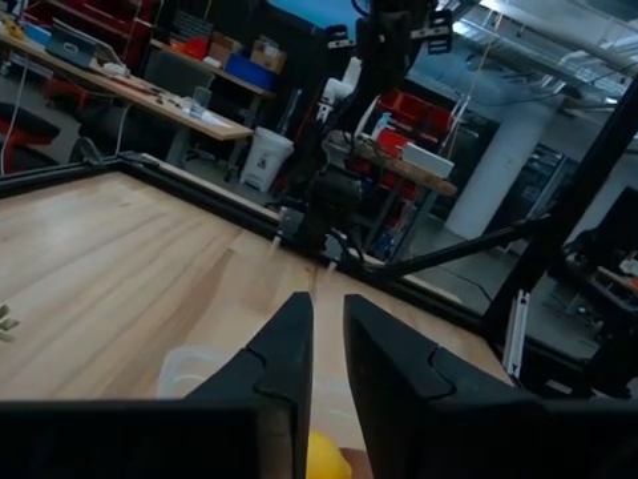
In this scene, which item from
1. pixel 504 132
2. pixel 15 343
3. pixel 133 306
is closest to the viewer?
pixel 15 343

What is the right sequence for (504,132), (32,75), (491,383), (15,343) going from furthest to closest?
(504,132) > (32,75) > (15,343) > (491,383)

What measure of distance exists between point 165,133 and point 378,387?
2622 millimetres

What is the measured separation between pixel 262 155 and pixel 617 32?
310.8cm

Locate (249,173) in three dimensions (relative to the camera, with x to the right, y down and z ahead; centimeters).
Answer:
(-59.4, -55.3, 360.0)

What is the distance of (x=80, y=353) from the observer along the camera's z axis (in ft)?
1.055

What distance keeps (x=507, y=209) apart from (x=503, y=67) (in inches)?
59.80

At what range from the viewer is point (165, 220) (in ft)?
2.075

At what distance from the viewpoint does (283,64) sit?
3.756 meters

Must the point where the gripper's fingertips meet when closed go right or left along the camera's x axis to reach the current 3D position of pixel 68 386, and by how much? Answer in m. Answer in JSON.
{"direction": "left", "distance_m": 0.179}

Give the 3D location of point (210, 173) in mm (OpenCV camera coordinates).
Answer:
(-883, -533, 3445)

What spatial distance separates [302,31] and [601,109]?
10.776 ft

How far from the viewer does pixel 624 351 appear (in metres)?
0.787

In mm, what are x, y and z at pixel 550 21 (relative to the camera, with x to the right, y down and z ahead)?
(1977, -1861, 3812)

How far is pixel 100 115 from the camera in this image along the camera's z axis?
2538 mm

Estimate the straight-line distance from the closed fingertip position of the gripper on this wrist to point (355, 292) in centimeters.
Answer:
61.2

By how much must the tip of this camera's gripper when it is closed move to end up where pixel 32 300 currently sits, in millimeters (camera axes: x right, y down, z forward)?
(-248, 32, 240)

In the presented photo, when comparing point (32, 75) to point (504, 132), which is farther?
point (504, 132)

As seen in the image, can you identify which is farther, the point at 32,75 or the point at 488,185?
the point at 488,185

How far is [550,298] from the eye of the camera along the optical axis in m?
4.851

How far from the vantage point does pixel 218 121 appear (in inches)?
92.62

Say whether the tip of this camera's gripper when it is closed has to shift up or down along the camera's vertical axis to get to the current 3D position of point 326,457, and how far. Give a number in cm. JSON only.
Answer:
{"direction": "down", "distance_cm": 12.4}

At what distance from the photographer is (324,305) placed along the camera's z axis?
0.614 m

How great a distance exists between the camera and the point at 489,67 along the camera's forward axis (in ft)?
15.316

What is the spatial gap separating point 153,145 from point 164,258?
7.163 ft

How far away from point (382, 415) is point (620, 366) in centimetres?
91.0

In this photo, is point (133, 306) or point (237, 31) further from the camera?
point (237, 31)
